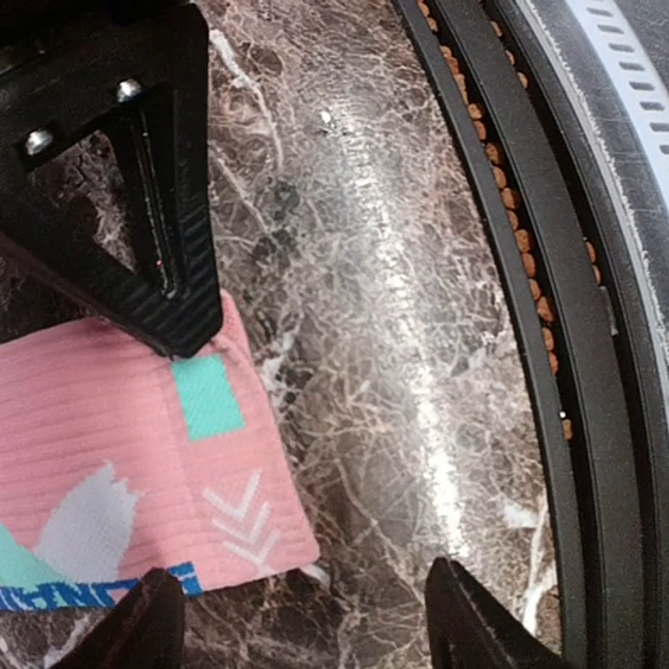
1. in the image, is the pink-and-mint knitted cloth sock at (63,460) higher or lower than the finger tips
higher
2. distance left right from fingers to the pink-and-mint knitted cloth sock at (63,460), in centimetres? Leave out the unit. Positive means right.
-6.9
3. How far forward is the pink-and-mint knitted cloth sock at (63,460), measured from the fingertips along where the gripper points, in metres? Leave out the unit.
0.035
